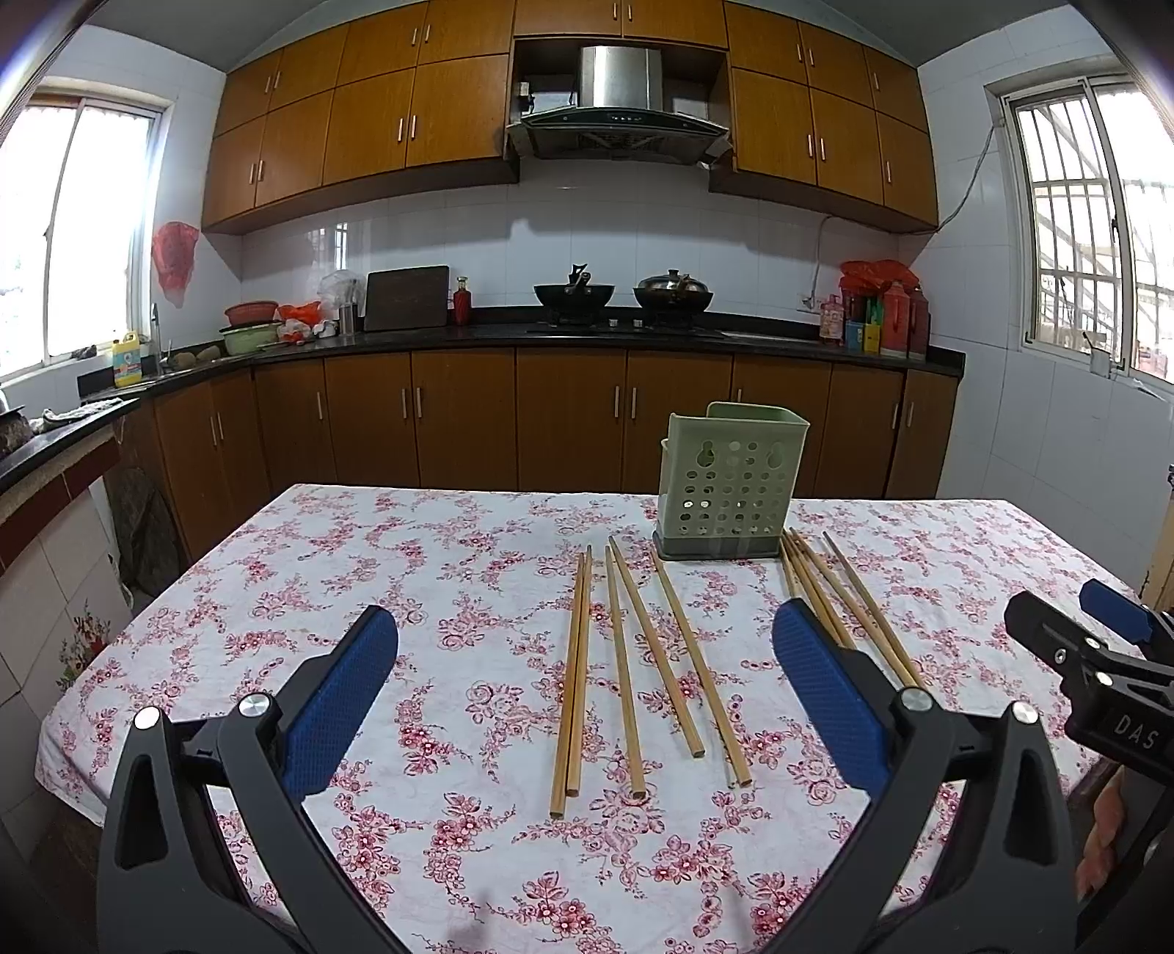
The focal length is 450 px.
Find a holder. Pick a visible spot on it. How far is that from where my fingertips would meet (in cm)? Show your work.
Where the fingertips would meet: pixel (584, 595), depth ≈ 13.1 cm
Holder: pixel (728, 486), depth ≈ 40.2 cm
Forward = object depth - fingertip depth = 40.2 - 13.1 = 27.1 cm
Right of the fingertips ≈ 13.2 cm
Down from the fingertips ≈ -2.6 cm
Total distance = √(forward² + right² + down²) = √(27.1² + 13.2² + (-2.6)²) = 30.3 cm
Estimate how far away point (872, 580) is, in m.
0.382
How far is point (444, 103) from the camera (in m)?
1.278
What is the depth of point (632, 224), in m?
1.824
